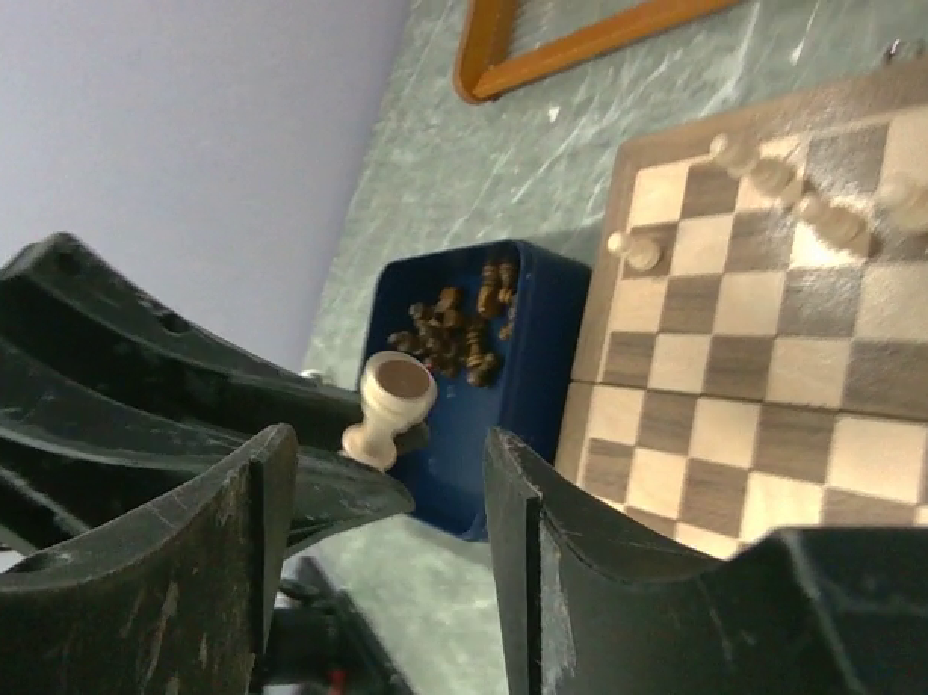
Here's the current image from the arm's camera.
Query: how much further does the gripper need to advance to be level with the pawn near x=913, y=204
In inches, please. Round it. Digits only.
Result: 4
Query: How far is the board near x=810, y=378 from the end of the gripper fingers (inches)? Round it. Digits only.
Result: 8
Query: Test item: indicate whether the pawn near x=913, y=204 is located left or right of the gripper.
Result: right
Query: Approach-axis distance from fingertips to the navy tray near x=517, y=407, please. In inches, please. Round it. Digits only.
Result: 5
Query: The navy tray left of the gripper?
Result: No.
